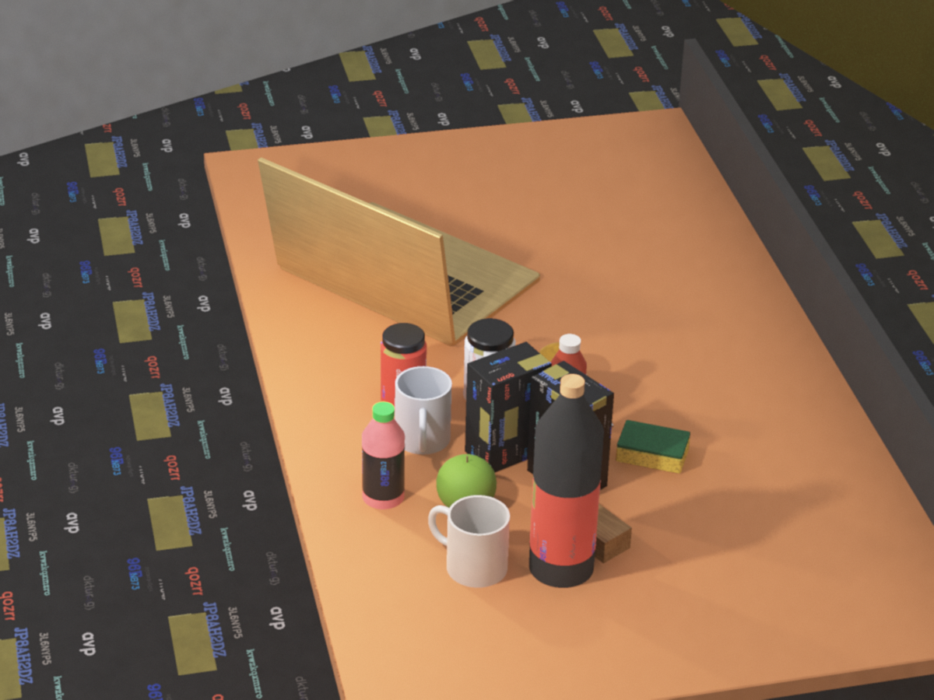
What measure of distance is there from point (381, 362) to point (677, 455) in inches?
17.69

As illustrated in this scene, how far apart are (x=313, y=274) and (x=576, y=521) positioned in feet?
2.63

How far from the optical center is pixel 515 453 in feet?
10.52

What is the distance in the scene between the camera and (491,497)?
3.10m

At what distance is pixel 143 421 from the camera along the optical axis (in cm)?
468.6

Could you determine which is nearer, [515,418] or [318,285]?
[515,418]

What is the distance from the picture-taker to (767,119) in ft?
18.89

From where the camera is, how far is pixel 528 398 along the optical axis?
316.1 cm

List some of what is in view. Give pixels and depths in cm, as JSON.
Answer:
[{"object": "bottle", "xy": [566, 488], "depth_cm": 290.9}, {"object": "jar", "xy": [400, 355], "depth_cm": 325.0}]

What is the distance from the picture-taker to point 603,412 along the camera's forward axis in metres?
3.09

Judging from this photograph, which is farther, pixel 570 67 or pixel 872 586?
pixel 570 67

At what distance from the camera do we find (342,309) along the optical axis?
11.560 feet

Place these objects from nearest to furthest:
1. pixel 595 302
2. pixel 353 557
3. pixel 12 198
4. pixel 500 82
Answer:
pixel 353 557, pixel 595 302, pixel 12 198, pixel 500 82

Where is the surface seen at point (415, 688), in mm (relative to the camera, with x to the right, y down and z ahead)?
(-65, 427, 2849)

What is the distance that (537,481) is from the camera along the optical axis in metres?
2.93

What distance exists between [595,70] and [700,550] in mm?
3043

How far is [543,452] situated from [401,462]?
28.1 centimetres

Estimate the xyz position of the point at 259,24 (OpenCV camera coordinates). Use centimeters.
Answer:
(-53.2, -83.5, 579.2)
